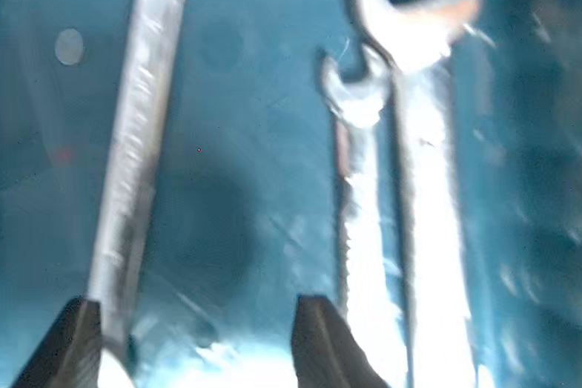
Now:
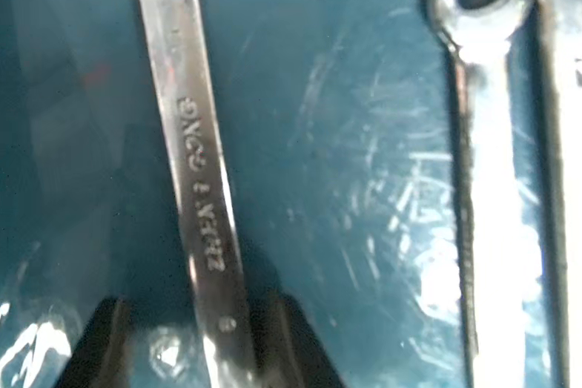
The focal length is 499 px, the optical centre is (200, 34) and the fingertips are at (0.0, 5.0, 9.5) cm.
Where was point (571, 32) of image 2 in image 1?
[416, 108]
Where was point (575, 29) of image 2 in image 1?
[418, 105]
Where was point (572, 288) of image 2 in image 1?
[417, 304]
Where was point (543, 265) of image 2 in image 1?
[399, 286]
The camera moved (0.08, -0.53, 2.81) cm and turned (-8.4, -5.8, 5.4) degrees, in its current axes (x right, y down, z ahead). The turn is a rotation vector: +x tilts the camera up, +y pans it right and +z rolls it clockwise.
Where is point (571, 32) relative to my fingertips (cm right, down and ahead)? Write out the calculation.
Match in image 1: (416, 108)
Lens distortion: small
Without the rotation = (416, 108) rotated by (8.4, 5.8, -5.4) degrees = (480, 12)
Disparity in x = 480 - 571 = -91 px
Pixels from centre = 480 - 200 = 280 px
Depth = (focal length * move right - pixels from centre * move ahead) / disparity = (499 * 0.08 - 280 * 2.81) / (-91) = (39.92 - 786.8) / (-91) = -746.88 / (-91) = 8.2 cm
Right of the camera = (x - centre x) * depth / focal length = (571 - 200) * 8.2 / 499 = 6.1 cm
Down from the camera = (y - centre y) * depth / focal length = (32 - 34) * 8.2 / 499 = 0.0 cm
From the fingertips = (right, down, depth) - fingertips = (6.1, 0.0, 8.2) - (0.0, 5.0, 9.5) = (6.1, -5.0, -1.3) cm
Between the fingers? no
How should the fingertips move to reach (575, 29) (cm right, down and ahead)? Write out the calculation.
Match in image 1: (418, 105)
Lens distortion: small
Without the rotation = (418, 105) rotated by (8.4, 5.8, -5.4) degrees = (482, 9)
Disparity in x = 482 - 575 = -93 px
Pixels from centre = 482 - 200 = 282 px
Depth = (focal length * move right - pixels from centre * move ahead) / disparity = (499 * 0.08 - 282 * 2.81) / (-93) = (39.92 - 792.42) / (-93) = -752.5 / (-93) = 8.1 cm
Right of the camera = (x - centre x) * depth / focal length = (575 - 200) * 8.1 / 499 = 6.1 cm
Down from the camera = (y - centre y) * depth / focal length = (29 - 34) * 8.1 / 499 = -0.1 cm
From the fingertips = (right, down, depth) - fingertips = (6.1, -0.1, 8.1) - (0.0, 5.0, 9.5) = (6.1, -5.1, -1.4) cm
Between the fingers? no
